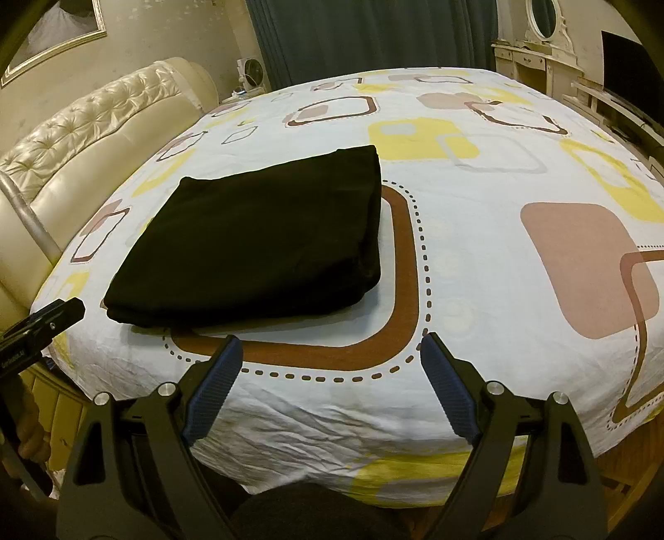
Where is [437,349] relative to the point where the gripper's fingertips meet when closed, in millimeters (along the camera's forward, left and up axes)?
(-34, -42, 3)

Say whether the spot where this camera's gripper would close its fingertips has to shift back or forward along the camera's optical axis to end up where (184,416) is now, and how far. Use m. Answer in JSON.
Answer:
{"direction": "back", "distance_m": 0.070}

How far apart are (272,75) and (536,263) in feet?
10.51

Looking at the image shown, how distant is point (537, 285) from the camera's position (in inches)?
6.34

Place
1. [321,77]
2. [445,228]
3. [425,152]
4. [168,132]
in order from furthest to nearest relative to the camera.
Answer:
[321,77], [168,132], [425,152], [445,228]

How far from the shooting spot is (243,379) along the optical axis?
170 mm

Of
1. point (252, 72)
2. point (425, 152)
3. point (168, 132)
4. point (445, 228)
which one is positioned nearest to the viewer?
point (445, 228)

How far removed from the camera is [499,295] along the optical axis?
0.17 meters

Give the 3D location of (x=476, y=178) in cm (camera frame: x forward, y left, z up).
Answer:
(27.0, -18.1, 11.3)

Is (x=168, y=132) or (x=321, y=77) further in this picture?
(x=321, y=77)

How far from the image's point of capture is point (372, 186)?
0.20m

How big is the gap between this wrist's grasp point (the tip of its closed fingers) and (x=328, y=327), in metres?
0.06

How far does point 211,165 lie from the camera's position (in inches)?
20.54

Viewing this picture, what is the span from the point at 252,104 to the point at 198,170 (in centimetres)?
85.6

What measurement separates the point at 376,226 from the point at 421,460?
18.1 cm

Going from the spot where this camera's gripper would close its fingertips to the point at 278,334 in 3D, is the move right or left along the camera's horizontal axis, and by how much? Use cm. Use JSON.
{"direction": "left", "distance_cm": 4.3}

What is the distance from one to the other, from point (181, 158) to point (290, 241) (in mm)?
784

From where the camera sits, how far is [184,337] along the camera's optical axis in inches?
8.06

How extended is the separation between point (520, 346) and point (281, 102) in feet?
3.66

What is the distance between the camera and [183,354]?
19.3 cm

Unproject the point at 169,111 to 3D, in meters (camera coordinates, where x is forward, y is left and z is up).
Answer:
(1.035, 0.938, 0.898)

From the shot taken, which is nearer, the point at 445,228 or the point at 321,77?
the point at 445,228

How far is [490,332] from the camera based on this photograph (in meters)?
0.15

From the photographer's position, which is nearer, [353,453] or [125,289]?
[353,453]

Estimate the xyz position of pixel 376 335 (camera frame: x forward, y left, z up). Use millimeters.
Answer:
(174, -31, -47)

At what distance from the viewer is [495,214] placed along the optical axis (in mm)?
224

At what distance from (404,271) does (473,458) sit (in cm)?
17.0
